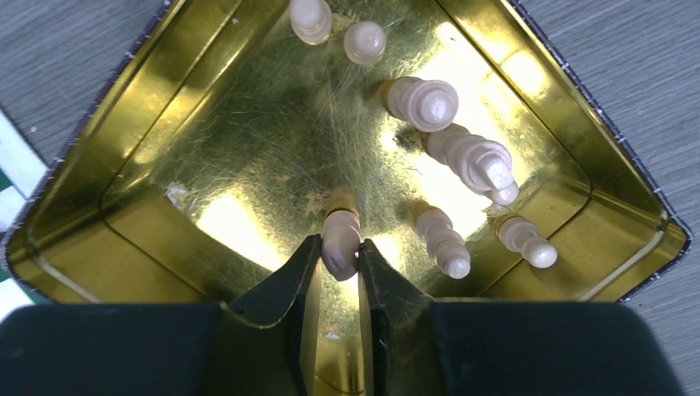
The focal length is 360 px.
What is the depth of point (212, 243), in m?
0.173
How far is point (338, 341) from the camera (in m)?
0.193
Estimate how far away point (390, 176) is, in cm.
16.2
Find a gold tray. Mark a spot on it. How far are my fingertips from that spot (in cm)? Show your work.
Where the fingertips would meet: at (338, 245), depth ≈ 14.9 cm
Gold tray: at (241, 124), depth ≈ 15.4 cm
Ahead = object depth - fingertip depth = 15.4 - 14.9 = 0.5 cm
Right of the fingertips ≈ -4.2 cm
Down from the fingertips ≈ -5.2 cm
Distance = √(ahead² + right² + down²) = √(0.5² + (-4.2)² + (-5.2)²) = 6.7 cm
